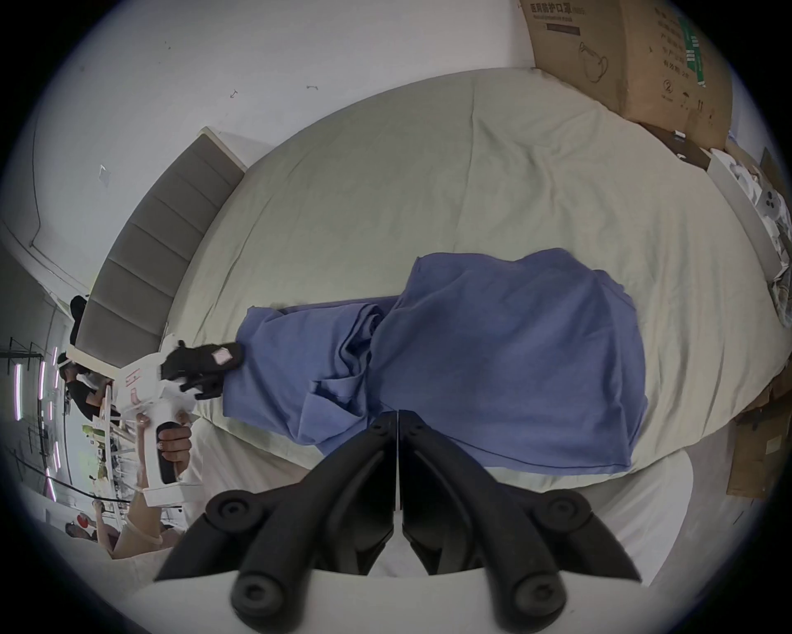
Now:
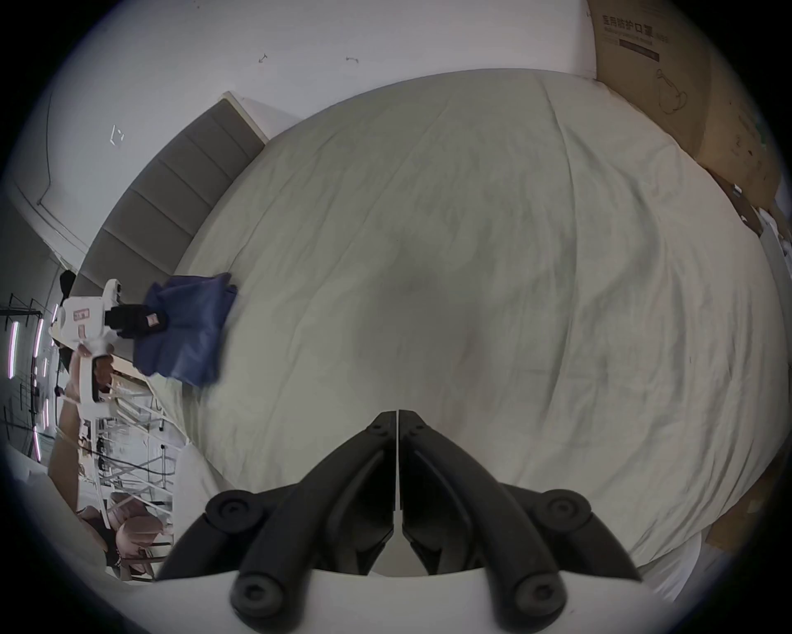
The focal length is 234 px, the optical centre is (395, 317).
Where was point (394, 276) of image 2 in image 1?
[337, 258]
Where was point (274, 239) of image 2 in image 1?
[260, 250]
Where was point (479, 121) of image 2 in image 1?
[408, 131]
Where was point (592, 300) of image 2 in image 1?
[472, 243]
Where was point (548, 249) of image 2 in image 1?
[439, 218]
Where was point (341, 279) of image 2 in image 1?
[305, 267]
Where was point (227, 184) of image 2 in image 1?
[215, 212]
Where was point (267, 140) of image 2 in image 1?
[246, 169]
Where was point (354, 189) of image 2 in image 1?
[313, 204]
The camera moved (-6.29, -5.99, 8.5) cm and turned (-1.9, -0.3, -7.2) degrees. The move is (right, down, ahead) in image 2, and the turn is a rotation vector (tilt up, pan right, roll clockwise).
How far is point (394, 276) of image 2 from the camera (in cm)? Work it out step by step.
Match in image 1: (337, 258)
Lens distortion: small
Without the rotation = (337, 258) rotated by (1.9, 0.3, 7.2) degrees = (346, 243)
Disparity in x = 346 - 394 = -48 px
Pixels from centre = 346 - 395 = -49 px
Depth = (focal length * move right - pixels from centre * move ahead) / disparity = (234 * (-6.29) - (-49) * 8.5) / (-48) = (-1471.86 - (-416.5)) / (-48) = -1055.36 / (-48) = 22.0 cm
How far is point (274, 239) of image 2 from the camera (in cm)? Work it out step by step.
Match in image 1: (260, 250)
Lens distortion: too large to triangulate
Depth: about 31.7 cm
